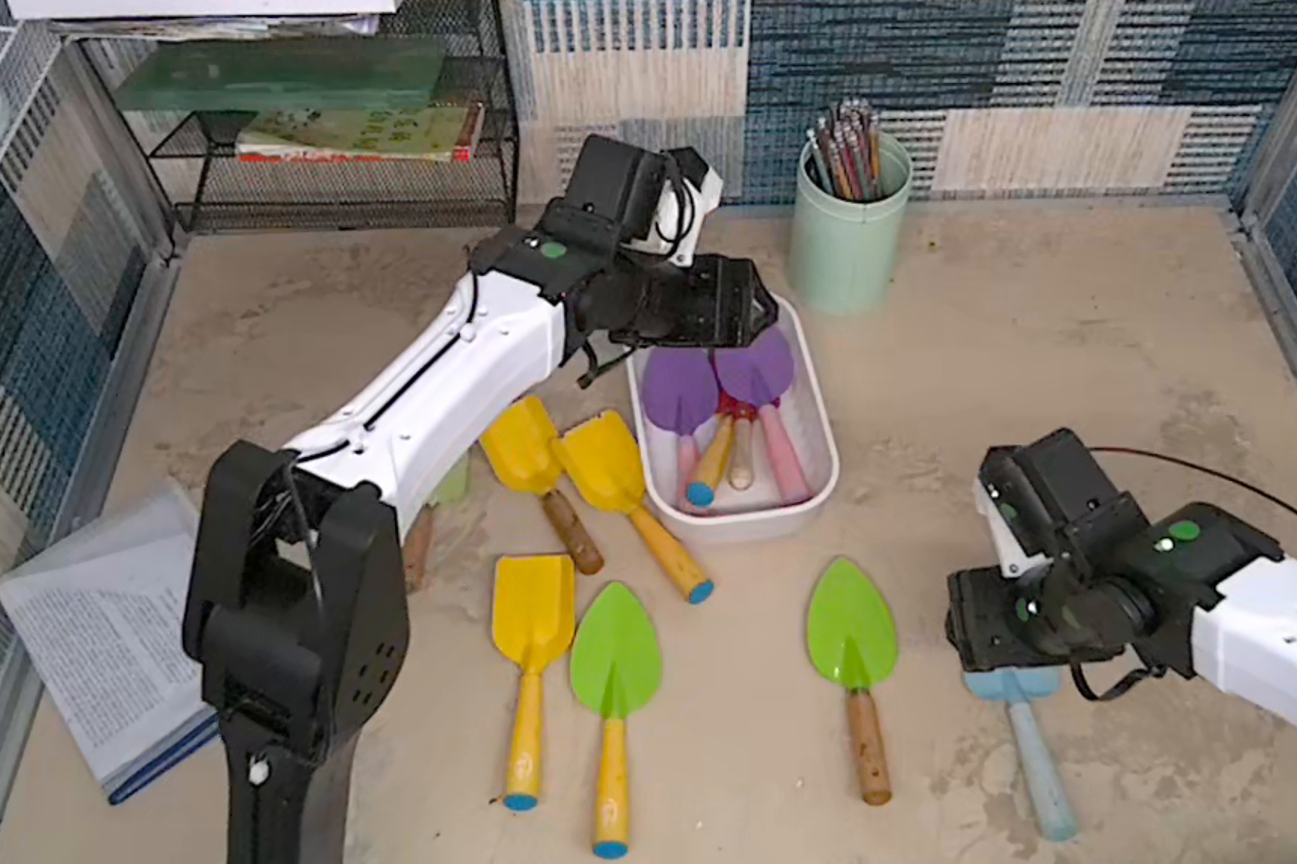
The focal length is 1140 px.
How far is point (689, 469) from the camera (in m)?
1.00
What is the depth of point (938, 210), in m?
1.25
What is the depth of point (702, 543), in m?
0.97
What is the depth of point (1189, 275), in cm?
117.1
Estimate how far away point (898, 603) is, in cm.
95.0
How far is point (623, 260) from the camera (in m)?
0.77
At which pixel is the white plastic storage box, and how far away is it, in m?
(818, 454), 1.005 m
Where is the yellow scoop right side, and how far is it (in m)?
(702, 492), 0.957 m
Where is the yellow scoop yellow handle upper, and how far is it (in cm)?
(604, 462), 102.8 cm
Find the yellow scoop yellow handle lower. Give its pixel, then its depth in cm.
(533, 600), 93.4 cm
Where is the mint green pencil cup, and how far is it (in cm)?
(843, 246), 108.0 cm
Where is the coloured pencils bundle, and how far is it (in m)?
(845, 140), 1.047 m
